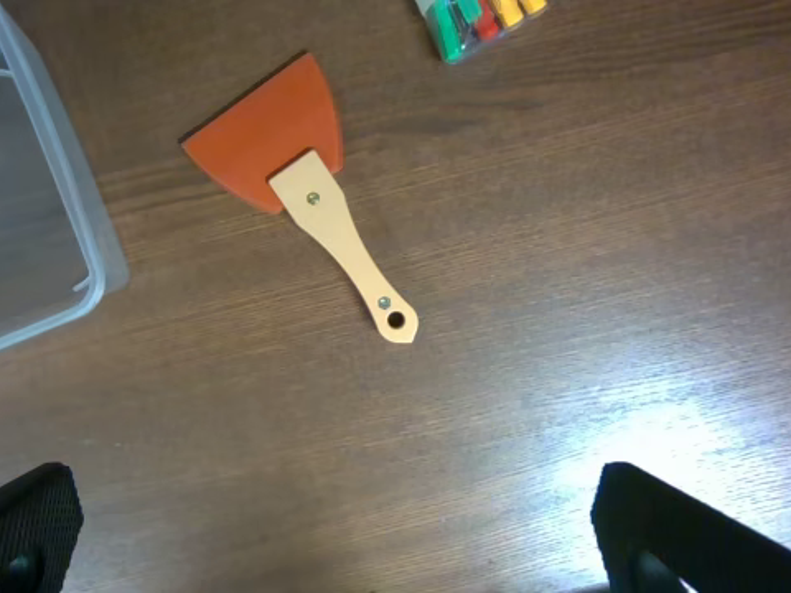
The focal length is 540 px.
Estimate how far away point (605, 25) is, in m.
0.323
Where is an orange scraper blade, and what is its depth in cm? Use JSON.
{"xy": [279, 124], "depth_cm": 32.8}
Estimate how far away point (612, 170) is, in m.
0.328
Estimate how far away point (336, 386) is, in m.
0.346
